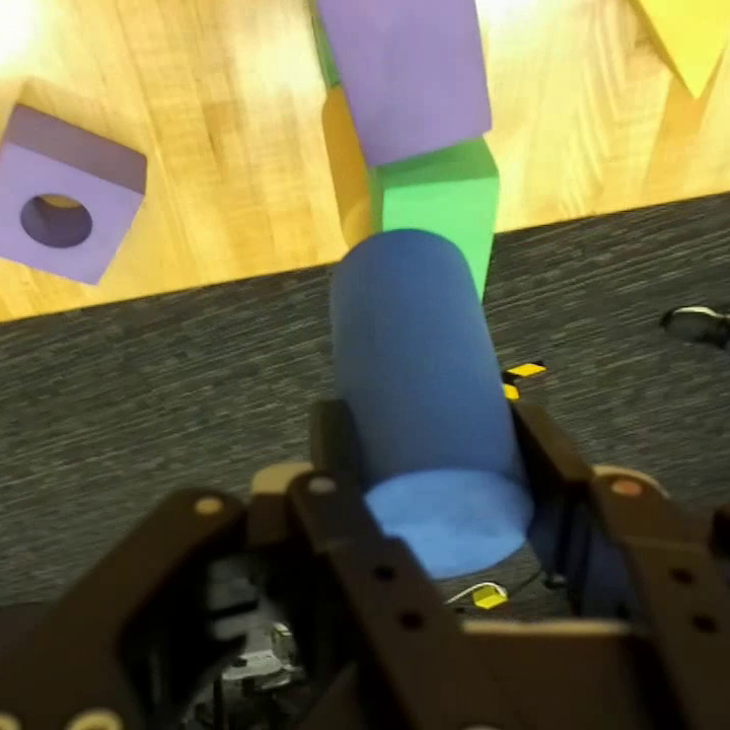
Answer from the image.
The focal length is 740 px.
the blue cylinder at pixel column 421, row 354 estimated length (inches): 3.3
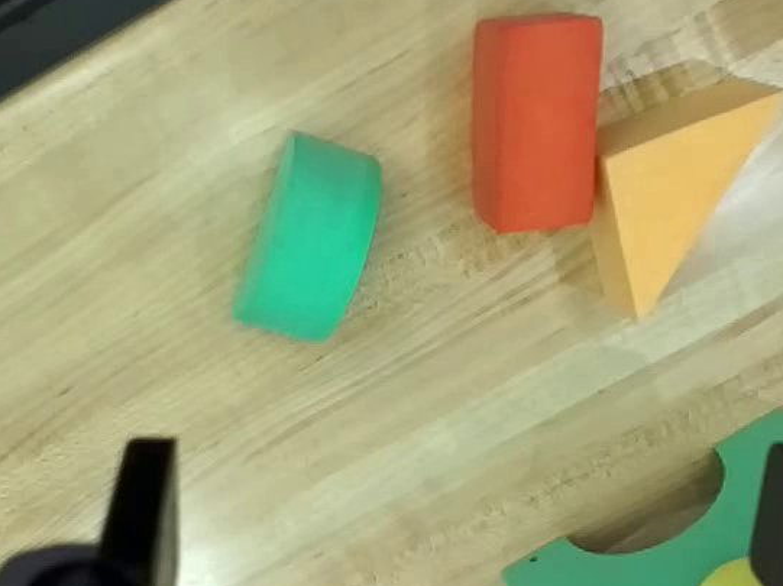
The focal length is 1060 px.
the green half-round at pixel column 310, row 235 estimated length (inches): 3.0
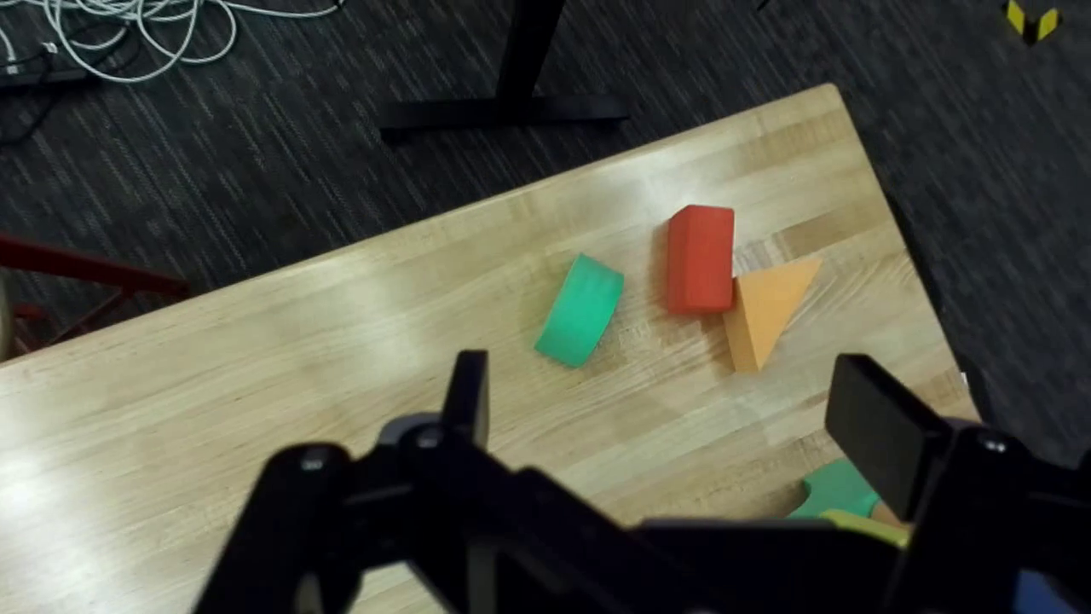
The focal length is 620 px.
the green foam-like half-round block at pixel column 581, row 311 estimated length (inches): 3.1
